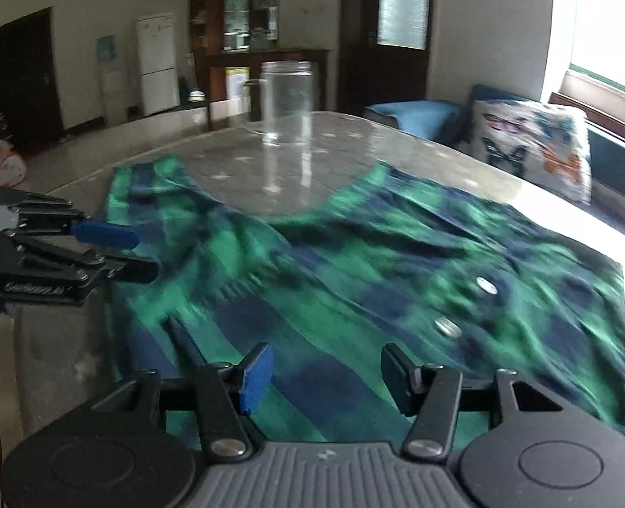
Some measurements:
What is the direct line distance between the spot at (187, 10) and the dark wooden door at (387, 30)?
approx 11 feet

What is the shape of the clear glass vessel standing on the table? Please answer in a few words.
Cylindrical, with a side handle

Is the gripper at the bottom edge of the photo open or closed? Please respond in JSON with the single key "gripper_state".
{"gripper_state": "open"}

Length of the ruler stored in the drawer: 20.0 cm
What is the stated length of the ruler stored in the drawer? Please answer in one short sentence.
The stated length of the ruler is 20.0 cm.

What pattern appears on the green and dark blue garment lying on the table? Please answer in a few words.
A plaid pattern

